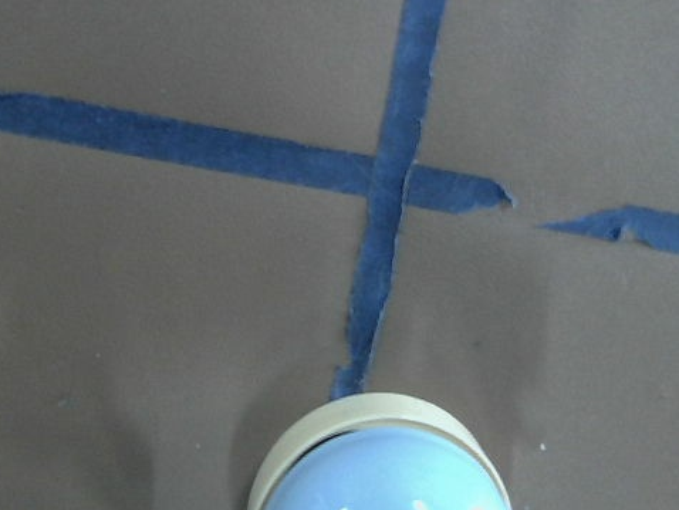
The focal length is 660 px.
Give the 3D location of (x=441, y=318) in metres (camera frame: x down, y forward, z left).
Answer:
(0.016, 0.167, -0.026)

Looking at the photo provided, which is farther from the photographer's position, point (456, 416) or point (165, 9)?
point (456, 416)

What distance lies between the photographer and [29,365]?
0.159m

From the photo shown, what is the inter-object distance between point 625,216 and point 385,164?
0.063 metres

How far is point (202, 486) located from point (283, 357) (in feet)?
0.127

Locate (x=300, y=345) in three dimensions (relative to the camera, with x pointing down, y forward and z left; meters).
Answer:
(0.023, 0.165, 0.010)

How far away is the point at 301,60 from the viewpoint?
6.08 inches

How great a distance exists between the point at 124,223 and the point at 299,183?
0.140 ft

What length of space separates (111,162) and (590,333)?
12.6cm

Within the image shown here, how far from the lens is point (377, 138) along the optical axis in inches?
6.26

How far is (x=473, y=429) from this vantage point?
0.567ft

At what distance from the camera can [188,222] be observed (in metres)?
0.158

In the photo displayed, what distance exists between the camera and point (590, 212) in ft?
0.548

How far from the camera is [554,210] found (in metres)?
0.166

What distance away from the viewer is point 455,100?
0.523 ft

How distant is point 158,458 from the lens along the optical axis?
0.544ft

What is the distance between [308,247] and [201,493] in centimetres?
6.8

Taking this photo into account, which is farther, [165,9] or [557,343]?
[557,343]

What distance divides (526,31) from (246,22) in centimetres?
6.7

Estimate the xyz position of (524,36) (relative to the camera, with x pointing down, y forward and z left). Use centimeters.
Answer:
(-5.3, 15.9, -4.5)
